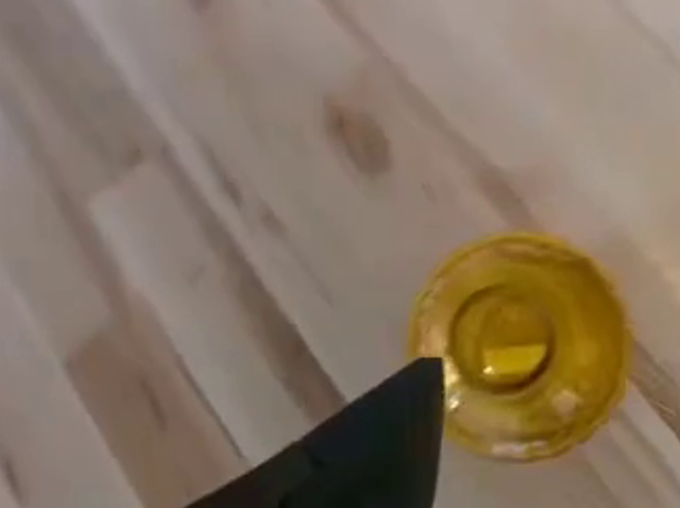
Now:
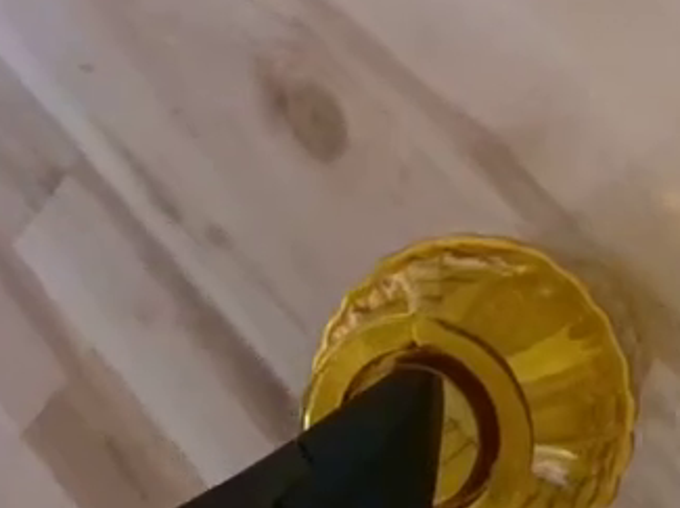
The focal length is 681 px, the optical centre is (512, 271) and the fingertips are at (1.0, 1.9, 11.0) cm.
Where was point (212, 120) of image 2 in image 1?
[280, 131]
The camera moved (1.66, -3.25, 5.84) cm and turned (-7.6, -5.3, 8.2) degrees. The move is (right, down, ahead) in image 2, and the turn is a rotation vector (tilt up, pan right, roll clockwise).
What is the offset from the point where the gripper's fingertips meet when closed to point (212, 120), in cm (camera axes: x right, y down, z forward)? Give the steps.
Match in image 1: (280, 131)
Lens distortion: small
With the camera's turn undone = (280, 131) rotated by (7.6, 5.3, -8.2) degrees = (318, 70)
Parallax in x = 318 − 212 = 106 px
Pixels from centre = 318 − 512 = -194 px
Depth = (focal length × move right − pixels from centre × move ahead) ÷ parallax = (681 × 1.66 − (-194) × 5.84) ÷ 106 = (1130.46 − (-1132.96)) ÷ 106 = 2263.42 ÷ 106 = 21.4 cm
Right of the camera = (x − centre x) × depth ÷ focal length = (212 − 512) × 21.4 ÷ 681 = -9.4 cm
Down from the camera = (y − centre y) × depth ÷ focal length = (120 − 271) × 21.4 ÷ 681 = -4.7 cm
From the fingertips = (right, down, depth) − fingertips = (-9.4, -4.7, 21.4) − (1.0, 1.9, 11.0) = (-10.4, -6.6, 10.4) cm
Between the fingers? no
